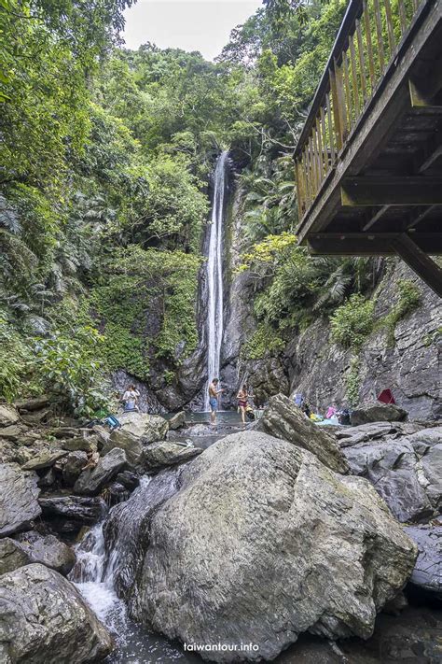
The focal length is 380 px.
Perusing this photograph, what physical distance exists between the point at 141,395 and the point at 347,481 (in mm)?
14774

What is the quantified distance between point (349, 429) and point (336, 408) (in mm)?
3668

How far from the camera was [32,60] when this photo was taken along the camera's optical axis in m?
6.99

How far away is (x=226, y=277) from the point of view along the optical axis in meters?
22.8

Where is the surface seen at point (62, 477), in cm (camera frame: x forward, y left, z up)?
(645, 266, -245)

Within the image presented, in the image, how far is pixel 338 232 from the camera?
570cm

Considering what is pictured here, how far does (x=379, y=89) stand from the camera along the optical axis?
3.18 metres

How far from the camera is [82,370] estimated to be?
930cm

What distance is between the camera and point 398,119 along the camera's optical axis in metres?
3.20

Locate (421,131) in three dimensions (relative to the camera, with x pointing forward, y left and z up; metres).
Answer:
(3.52, -1.84, 1.84)

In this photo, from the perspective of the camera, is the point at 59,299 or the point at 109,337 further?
the point at 109,337

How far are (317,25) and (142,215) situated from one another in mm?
11954

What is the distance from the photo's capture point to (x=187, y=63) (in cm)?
2741

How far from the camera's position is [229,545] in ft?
12.2

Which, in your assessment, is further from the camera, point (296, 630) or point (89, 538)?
point (89, 538)

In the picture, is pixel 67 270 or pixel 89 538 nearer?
pixel 89 538

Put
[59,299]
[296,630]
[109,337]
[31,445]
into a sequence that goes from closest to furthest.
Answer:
[296,630] → [31,445] → [59,299] → [109,337]

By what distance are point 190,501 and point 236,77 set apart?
3149cm

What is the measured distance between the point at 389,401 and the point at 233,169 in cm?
2512

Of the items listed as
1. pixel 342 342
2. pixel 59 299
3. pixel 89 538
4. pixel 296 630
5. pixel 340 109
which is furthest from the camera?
pixel 59 299

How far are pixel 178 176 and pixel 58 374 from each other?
1706 centimetres

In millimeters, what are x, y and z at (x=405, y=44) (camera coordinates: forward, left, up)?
(2801, -1346, 2098)

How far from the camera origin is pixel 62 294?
16.4 meters
